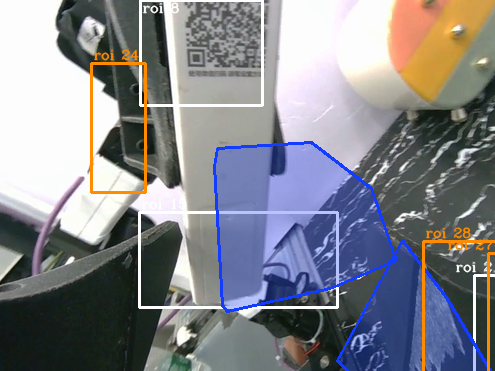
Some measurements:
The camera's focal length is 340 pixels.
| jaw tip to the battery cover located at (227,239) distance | 2 cm |
